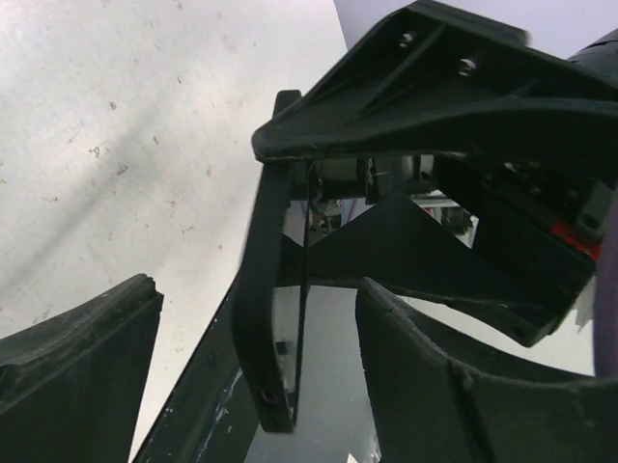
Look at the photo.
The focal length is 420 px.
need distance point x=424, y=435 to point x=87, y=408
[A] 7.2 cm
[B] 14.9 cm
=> [A] 7.2 cm
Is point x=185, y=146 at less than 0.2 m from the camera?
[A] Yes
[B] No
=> [B] No
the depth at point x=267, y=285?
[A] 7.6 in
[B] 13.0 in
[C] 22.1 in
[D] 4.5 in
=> [D] 4.5 in
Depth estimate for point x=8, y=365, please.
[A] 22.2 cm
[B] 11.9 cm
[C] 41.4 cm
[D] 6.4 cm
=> [D] 6.4 cm
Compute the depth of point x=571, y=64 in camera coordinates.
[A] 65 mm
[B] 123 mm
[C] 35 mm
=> [B] 123 mm
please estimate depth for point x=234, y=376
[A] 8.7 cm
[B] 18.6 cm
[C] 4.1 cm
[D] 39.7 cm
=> [D] 39.7 cm
